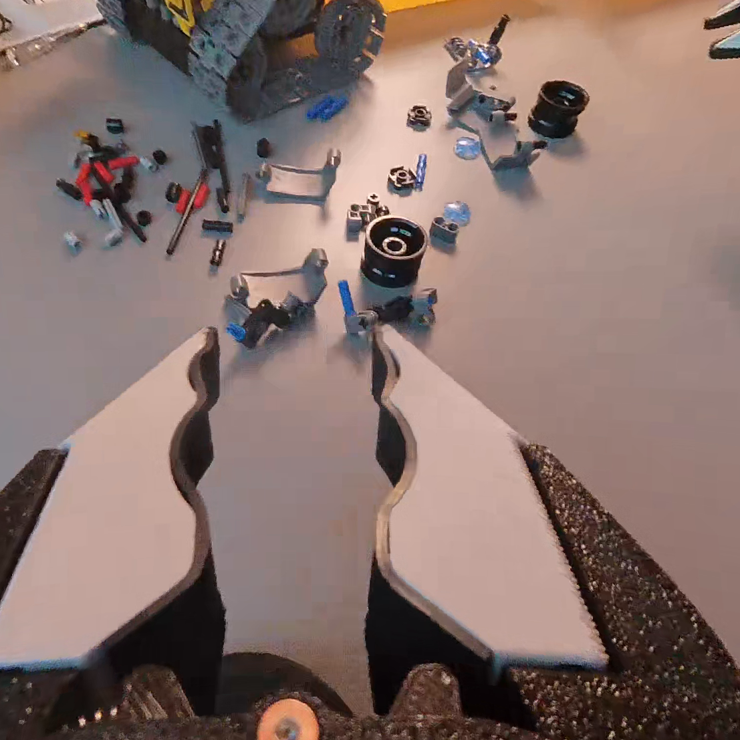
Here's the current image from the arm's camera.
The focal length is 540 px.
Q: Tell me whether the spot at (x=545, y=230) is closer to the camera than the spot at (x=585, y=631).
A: No
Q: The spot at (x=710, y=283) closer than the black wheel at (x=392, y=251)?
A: No
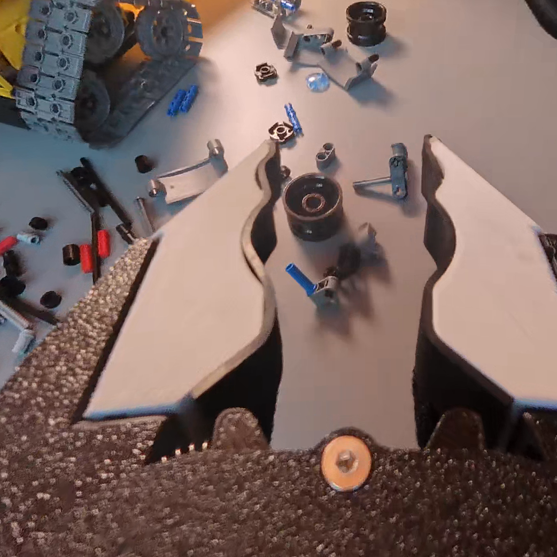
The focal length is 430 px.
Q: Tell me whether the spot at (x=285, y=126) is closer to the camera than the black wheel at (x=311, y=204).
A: No
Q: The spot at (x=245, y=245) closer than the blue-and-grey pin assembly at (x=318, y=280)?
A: Yes
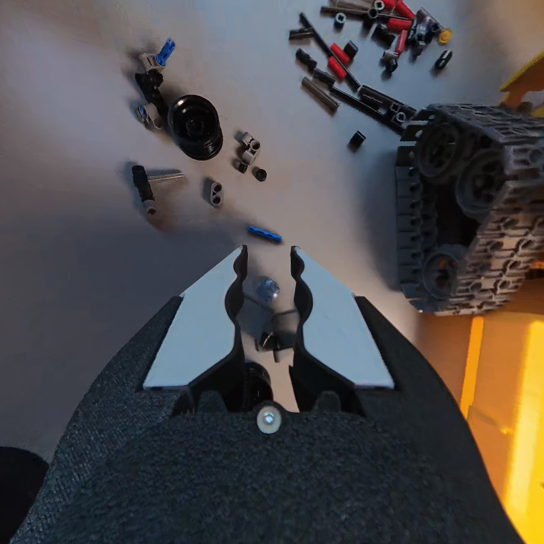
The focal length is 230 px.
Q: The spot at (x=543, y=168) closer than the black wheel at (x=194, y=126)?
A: Yes
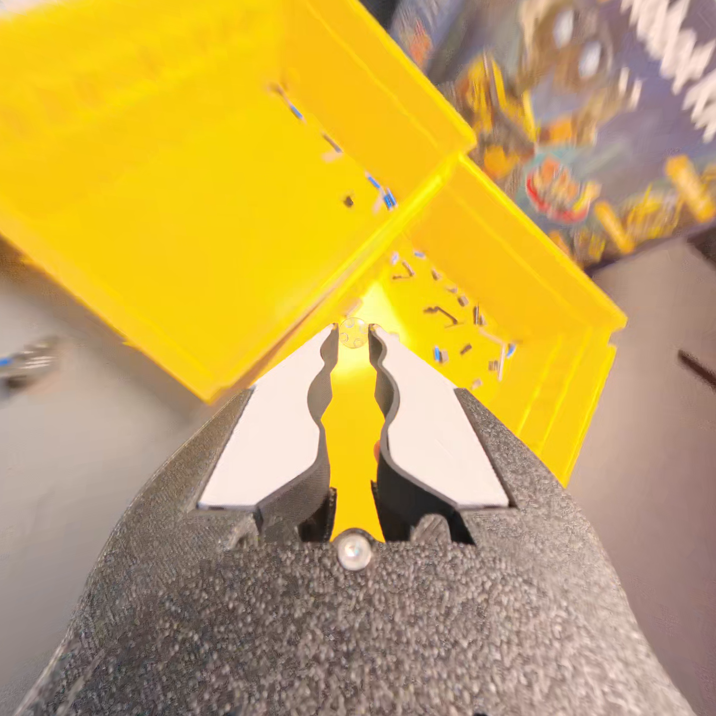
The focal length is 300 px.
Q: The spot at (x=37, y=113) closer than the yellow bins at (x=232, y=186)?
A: Yes
